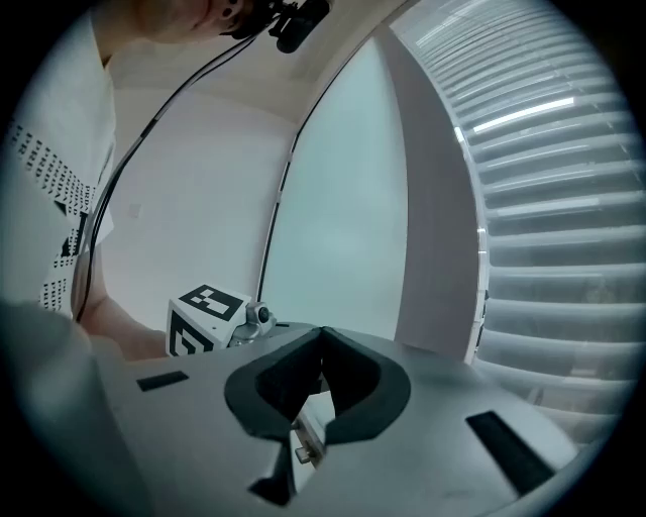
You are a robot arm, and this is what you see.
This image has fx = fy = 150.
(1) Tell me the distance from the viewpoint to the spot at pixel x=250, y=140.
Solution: 43.5 cm
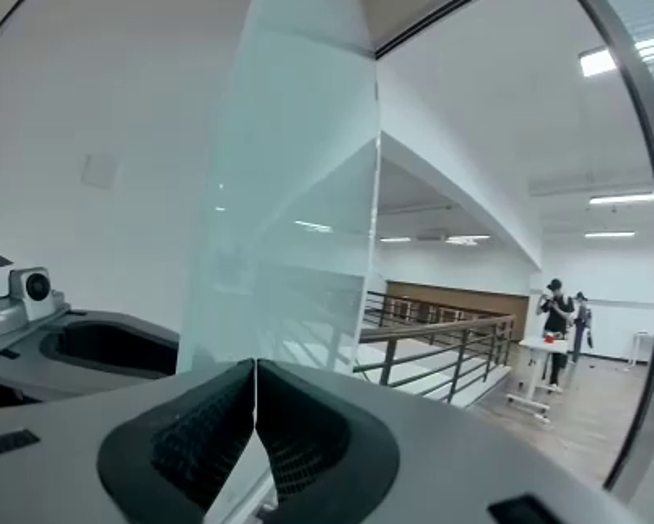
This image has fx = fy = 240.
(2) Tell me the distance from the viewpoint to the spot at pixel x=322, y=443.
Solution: 7.0 cm
